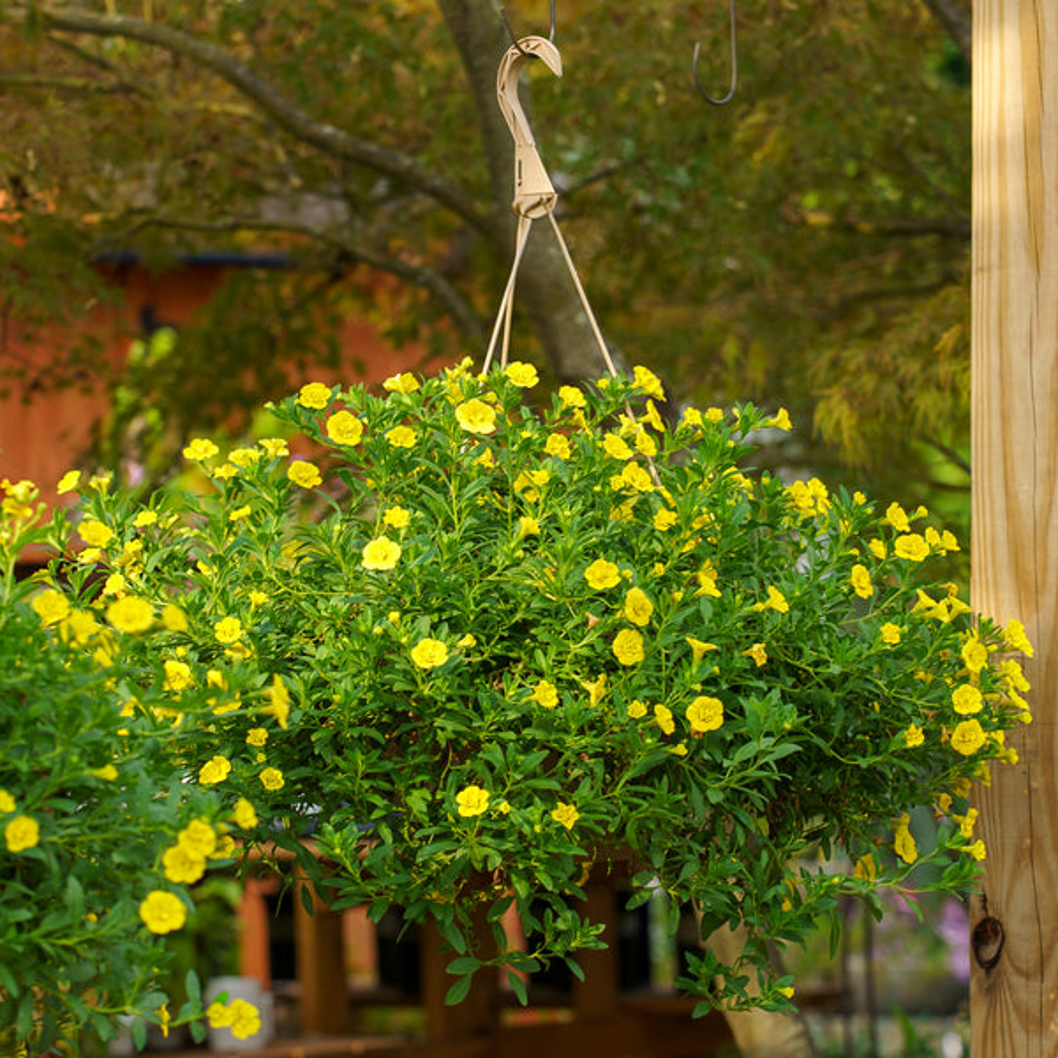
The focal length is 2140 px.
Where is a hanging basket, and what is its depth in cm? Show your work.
Position in the image: (563, 660)
Opposite edges: (97, 561), (1000, 752)
Size in the image = sqrt((1000 - 97)^2 + (752 - 561)^2) = 923 px
Actual size ≈ 64.0 cm
Distance = focal length * actual size / size in the image = 2140 * 64.0 / 923 = 148.4 cm
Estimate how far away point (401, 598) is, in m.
1.460
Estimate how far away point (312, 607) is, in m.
1.471
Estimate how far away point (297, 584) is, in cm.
149.5
